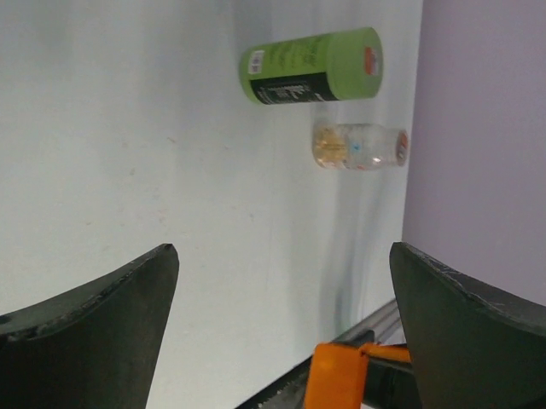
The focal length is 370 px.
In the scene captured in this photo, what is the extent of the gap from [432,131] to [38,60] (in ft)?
2.333

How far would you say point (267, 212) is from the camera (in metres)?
0.358

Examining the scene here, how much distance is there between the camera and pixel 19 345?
0.063 m

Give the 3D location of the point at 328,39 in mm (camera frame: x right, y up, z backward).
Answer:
(40, 118, -259)

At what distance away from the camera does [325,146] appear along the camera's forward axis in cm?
40.0

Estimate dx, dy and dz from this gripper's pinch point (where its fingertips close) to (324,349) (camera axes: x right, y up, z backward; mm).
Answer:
(21, -51, -25)

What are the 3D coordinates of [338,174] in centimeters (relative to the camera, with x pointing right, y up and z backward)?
(8.4, 3.9, -46.9)

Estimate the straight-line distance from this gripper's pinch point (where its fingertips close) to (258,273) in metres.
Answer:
0.213

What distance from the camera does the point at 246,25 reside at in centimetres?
30.7

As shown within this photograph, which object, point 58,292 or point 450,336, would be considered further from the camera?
point 58,292

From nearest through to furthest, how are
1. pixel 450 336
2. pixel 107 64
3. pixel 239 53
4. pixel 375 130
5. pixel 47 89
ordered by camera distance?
pixel 450 336 → pixel 47 89 → pixel 107 64 → pixel 239 53 → pixel 375 130

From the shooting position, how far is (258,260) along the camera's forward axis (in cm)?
35.4

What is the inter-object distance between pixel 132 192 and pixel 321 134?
0.230m

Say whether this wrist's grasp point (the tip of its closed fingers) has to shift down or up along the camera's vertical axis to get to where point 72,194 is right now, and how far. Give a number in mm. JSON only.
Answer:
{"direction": "up", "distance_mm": 25}

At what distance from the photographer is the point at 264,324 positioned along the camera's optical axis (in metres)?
0.372

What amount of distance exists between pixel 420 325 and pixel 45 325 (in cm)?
10.0

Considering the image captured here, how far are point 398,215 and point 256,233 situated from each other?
1.395 ft

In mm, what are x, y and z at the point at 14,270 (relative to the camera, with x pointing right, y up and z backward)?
(-132, -34, -190)

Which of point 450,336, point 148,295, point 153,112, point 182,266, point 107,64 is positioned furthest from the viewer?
point 182,266

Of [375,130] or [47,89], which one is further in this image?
[375,130]

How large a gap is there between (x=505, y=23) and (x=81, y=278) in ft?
2.608

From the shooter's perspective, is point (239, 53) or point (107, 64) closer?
point (107, 64)

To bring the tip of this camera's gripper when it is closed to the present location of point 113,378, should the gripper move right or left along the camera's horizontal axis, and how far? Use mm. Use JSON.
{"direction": "left", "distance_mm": 45}

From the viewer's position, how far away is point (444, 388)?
0.316ft

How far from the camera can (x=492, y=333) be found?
0.238ft

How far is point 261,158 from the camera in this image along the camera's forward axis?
0.341 meters

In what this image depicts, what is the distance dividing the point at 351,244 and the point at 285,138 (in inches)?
8.88
